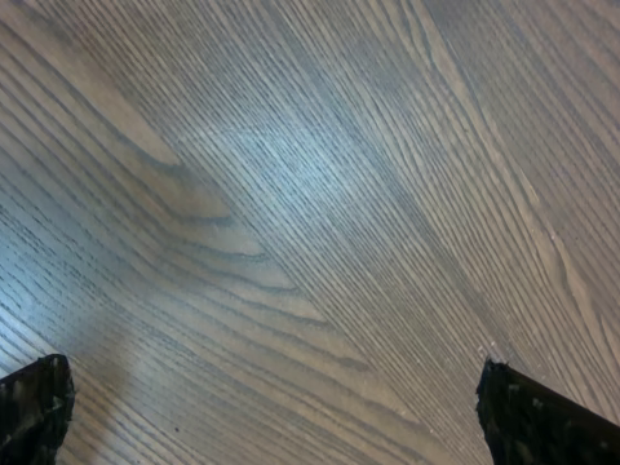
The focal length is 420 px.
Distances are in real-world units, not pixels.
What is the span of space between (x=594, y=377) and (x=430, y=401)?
0.509 ft

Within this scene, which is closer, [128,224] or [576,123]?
[128,224]

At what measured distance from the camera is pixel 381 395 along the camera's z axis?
11.71 inches

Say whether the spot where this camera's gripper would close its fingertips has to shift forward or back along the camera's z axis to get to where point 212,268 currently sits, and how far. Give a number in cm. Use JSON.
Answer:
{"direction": "forward", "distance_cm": 14.4}

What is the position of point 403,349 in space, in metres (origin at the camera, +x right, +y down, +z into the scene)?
(0.064, 0.081, 0.293)

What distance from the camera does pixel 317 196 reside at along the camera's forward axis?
0.248 metres

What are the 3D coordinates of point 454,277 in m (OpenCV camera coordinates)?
(0.097, 0.030, 0.292)

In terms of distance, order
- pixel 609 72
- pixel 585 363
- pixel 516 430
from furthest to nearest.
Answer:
pixel 585 363 → pixel 609 72 → pixel 516 430

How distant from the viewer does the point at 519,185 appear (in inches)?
11.47

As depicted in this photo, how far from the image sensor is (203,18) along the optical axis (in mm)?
208

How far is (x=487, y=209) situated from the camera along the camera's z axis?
0.944 ft

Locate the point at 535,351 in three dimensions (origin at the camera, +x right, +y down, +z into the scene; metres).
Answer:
(0.173, 0.092, 0.332)

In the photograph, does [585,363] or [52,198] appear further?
[585,363]

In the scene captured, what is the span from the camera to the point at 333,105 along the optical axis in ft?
0.784

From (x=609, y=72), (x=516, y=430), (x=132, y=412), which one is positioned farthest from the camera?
(x=609, y=72)

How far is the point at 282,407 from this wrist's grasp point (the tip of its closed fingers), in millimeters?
198

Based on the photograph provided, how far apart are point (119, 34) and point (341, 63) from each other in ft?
0.381

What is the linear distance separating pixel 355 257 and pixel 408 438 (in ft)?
0.500

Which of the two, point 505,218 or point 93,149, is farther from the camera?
point 505,218

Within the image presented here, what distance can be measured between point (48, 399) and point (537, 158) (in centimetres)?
30.5

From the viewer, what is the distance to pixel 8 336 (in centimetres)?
21.2

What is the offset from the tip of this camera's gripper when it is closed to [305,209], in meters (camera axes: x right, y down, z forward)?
(0.004, -0.047, 0.153)

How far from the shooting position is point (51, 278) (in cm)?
21.3

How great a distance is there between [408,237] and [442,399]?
13.2 centimetres

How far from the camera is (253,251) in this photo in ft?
0.800

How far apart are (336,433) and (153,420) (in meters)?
0.125

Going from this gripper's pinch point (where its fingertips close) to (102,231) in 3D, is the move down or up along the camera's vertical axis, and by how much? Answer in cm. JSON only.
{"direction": "up", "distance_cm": 3.4}
